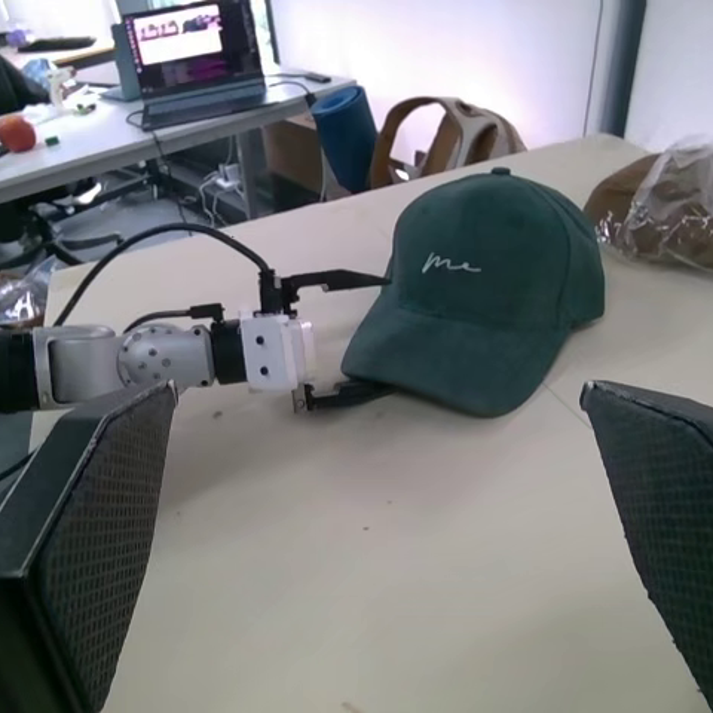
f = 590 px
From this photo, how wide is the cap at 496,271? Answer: 16.3 centimeters
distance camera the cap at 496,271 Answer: 46.6 centimeters
